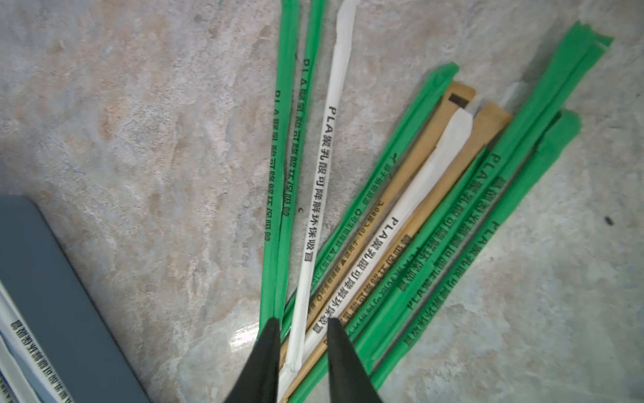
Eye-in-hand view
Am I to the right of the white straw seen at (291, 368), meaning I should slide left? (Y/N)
Y
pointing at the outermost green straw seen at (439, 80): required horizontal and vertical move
You'd go 7.0 cm right and 8.8 cm up.
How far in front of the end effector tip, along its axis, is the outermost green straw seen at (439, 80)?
Something like 8.0 cm.
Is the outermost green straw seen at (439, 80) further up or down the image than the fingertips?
The outermost green straw seen at (439, 80) is further up in the image.
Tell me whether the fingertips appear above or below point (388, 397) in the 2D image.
In the 2D image, the fingertips are above point (388, 397).
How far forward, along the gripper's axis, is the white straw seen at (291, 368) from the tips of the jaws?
Close to 3.1 cm.
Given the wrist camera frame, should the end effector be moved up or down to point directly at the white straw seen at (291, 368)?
Down, in its own frame.
